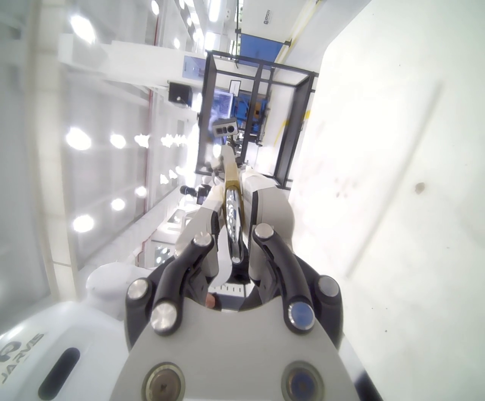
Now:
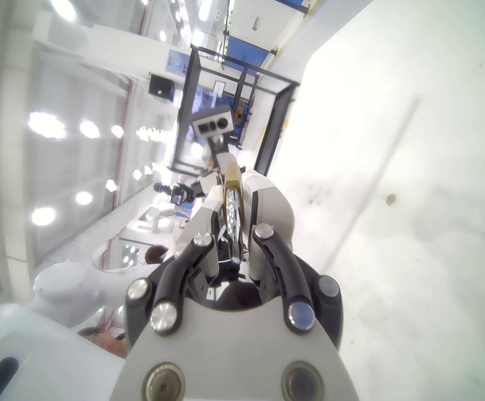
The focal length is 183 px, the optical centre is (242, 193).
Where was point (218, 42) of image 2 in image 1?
[231, 41]
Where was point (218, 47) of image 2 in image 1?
[230, 46]
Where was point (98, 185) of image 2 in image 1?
[130, 191]
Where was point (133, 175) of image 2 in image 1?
[160, 180]
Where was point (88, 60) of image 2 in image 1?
[110, 76]
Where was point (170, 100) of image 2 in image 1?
[189, 105]
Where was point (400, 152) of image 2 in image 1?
[427, 139]
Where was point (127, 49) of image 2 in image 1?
[145, 61]
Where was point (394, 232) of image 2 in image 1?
[425, 220]
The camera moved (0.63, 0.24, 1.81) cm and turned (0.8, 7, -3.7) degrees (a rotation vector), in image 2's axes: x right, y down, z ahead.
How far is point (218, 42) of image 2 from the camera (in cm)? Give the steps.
In image 1: (231, 41)
Lens distortion: too large to triangulate
Depth by eye ≈ 457.1 cm
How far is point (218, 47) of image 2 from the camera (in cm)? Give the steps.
In image 1: (230, 46)
Lens distortion: too large to triangulate
Depth by eye ≈ 460.4 cm
